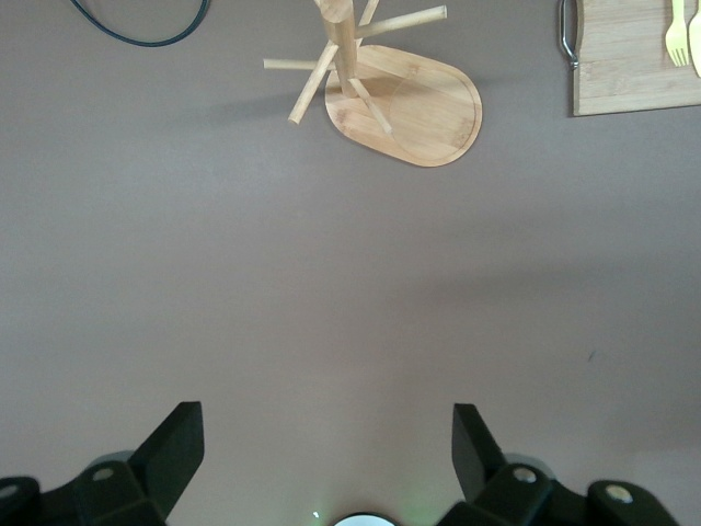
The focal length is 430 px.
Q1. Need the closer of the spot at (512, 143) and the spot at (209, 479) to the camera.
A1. spot at (512, 143)

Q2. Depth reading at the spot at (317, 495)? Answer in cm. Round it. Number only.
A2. 71

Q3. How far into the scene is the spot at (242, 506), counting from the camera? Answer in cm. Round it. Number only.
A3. 72

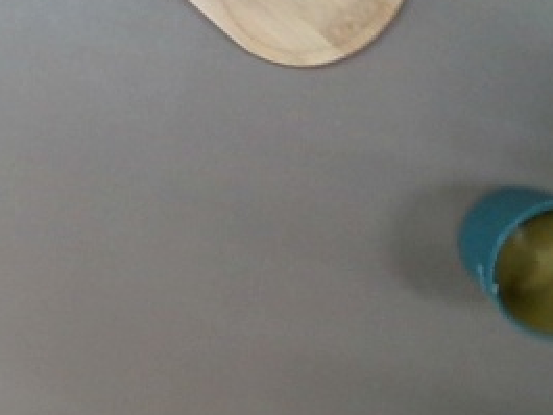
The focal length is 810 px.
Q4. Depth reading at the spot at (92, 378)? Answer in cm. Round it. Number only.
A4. 60

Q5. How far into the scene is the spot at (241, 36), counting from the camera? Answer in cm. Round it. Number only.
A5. 56

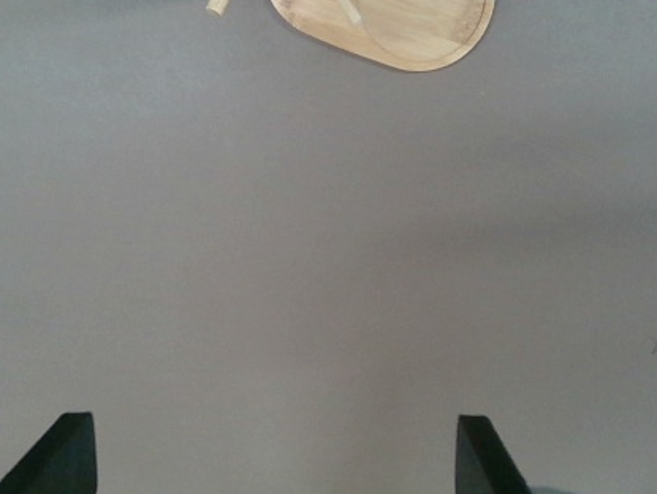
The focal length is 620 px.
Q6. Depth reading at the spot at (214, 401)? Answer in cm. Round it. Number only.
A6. 68

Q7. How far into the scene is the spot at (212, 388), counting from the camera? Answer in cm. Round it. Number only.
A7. 67

